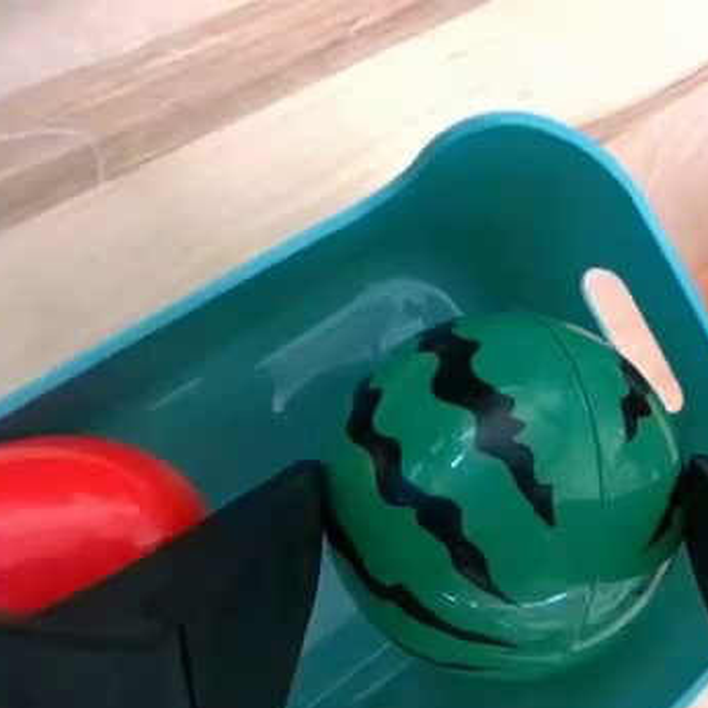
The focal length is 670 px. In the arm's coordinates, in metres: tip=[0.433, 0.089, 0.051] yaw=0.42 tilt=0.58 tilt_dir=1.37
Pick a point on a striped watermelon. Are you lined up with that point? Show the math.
Striped watermelon: pixel (495, 483)
Going straight down, the gripper lands at: (502, 485)
Error right in the image ≈ -0.010 m
Error up in the image ≈ 0.001 m
Image right, in the arm's axes = (cos(yaw), sin(yaw)) = (cos(0.42), sin(0.42)) = (0.913, 0.408)
Image up, in the arm's axes = (-sin(yaw), cos(yaw)) = (-0.408, 0.913)
Move = error right · image right + error up · image up = -0.010 · (0.913, 0.408) + 0.001 · (-0.408, 0.913) = (-0.010, -0.003) m
Goal = tip + move = (0.433, 0.089) + (-0.010, -0.003) = (0.423, 0.086) m
Length of the move = √((-0.010)² + (-0.003)²) = 0.010 m
Lined up (within 0.02 m)? 0.010 < 0.02, so yes
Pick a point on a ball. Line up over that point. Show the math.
Ball: pixel (651, 503)
Going straight down, the gripper lands at: (502, 485)
Error right in the image ≈ 0.012 m
Error up in the image ≈ -0.002 m
Image right, in the arm's axes = (cos(yaw), sin(yaw)) = (cos(0.42), sin(0.42)) = (0.913, 0.408)
Image up, in the arm's axes = (-sin(yaw), cos(yaw)) = (-0.408, 0.913)
Move = error right · image right + error up · image up = 0.012 · (0.913, 0.408) + (-0.002) · (-0.408, 0.913) = (0.012, 0.003) m
Goal = tip + move = (0.433, 0.089) + (0.012, 0.003) = (0.445, 0.092) m
Length of the move = √(0.012² + 0.003²) = 0.012 m
Lined up before the move (within 0.02 m)? 0.012 < 0.02, so yes
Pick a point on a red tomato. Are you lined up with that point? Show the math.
Red tomato: pixel (5, 522)
Going straight down, the gripper lands at: (502, 485)
Error right in the image ≈ -0.069 m
Error up in the image ≈ -0.003 m
Image right, in the arm's axes = (cos(yaw), sin(yaw)) = (cos(0.42), sin(0.42)) = (0.913, 0.408)
Image up, in the arm's axes = (-sin(yaw), cos(yaw)) = (-0.408, 0.913)
Move = error right · image right + error up · image up = -0.069 · (0.913, 0.408) + (-0.003) · (-0.408, 0.913) = (-0.062, -0.031) m
Goal = tip + move = (0.433, 0.089) + (-0.062, -0.031) = (0.371, 0.058) m
Length of the move = √((-0.062)² + (-0.031)²) = 0.069 m
Lined up (within 0.02 m)? 0.069 ≥ 0.02, so no
